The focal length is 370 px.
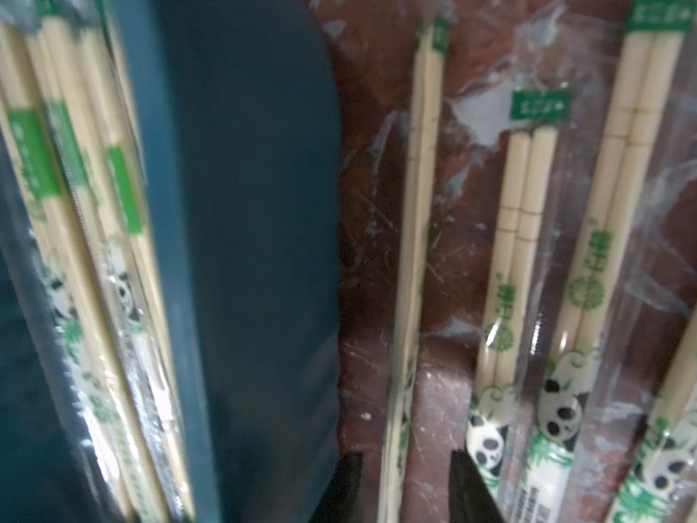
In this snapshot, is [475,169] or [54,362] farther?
[54,362]

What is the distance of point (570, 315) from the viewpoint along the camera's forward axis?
86 mm

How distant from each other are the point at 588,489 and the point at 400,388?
0.199 feet

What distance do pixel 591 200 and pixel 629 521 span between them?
0.084 metres

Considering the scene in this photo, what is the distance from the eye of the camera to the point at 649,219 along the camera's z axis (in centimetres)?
7.5

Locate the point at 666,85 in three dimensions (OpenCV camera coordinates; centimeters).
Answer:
(6.4, -3.3, 6.6)

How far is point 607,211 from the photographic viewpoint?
0.251 feet

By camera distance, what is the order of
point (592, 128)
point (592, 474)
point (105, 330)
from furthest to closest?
point (105, 330)
point (592, 474)
point (592, 128)

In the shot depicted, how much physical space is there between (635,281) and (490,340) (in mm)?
38

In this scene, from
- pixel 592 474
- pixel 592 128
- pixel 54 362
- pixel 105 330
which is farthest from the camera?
pixel 54 362

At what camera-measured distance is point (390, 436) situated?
0.121 metres

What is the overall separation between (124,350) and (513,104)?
16.5 cm

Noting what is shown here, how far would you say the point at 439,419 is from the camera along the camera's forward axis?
0.117 metres

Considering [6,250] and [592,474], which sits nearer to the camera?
[592,474]

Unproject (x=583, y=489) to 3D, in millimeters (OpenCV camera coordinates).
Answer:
(69, 62, 101)

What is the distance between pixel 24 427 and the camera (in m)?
0.190

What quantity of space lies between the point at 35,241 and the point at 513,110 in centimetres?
18.3

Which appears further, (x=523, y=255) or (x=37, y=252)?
(x=37, y=252)

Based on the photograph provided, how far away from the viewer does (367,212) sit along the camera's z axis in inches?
4.28

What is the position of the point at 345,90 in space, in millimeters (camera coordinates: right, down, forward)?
(0, -43, 102)

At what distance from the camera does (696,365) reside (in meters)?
0.076

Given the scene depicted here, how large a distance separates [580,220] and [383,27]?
66mm

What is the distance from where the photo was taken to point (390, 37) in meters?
0.092
